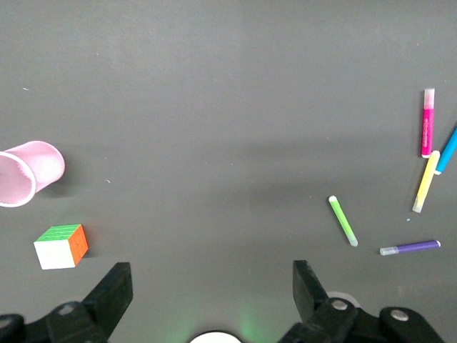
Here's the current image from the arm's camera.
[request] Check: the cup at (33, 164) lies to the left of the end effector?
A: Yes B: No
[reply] A: Yes
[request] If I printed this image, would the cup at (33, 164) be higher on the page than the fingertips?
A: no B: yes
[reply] B: yes
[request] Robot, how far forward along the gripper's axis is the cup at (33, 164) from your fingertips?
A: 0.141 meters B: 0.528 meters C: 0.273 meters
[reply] C: 0.273 meters
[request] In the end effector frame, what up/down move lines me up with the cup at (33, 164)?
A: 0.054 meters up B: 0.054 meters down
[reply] A: 0.054 meters up
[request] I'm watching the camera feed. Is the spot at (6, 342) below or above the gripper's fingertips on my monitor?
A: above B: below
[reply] B: below
